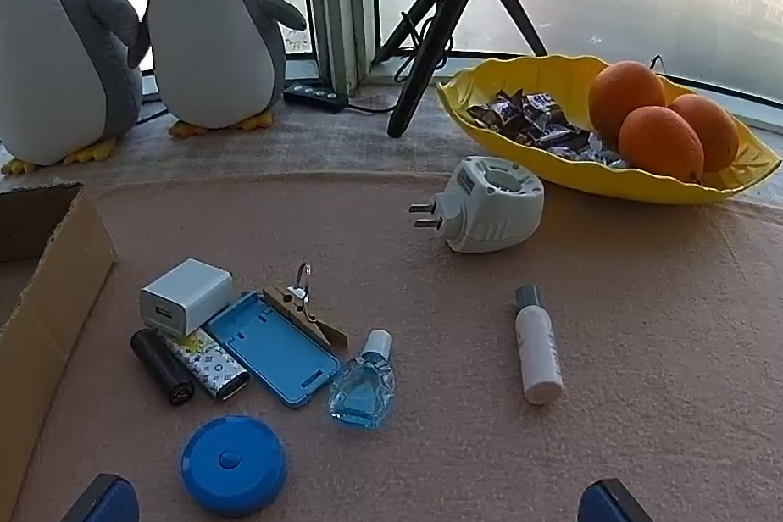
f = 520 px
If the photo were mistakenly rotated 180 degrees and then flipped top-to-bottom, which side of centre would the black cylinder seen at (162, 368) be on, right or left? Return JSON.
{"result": "right"}
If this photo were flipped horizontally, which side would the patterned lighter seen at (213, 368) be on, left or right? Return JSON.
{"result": "right"}
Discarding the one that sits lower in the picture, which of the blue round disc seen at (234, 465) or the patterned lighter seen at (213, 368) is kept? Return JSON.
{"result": "the patterned lighter"}
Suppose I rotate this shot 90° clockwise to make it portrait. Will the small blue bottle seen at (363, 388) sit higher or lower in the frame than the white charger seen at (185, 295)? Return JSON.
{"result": "lower"}
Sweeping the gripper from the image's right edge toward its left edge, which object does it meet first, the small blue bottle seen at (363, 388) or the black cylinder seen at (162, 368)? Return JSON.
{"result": "the small blue bottle"}
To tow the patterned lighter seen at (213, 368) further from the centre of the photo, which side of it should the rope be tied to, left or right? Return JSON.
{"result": "left"}
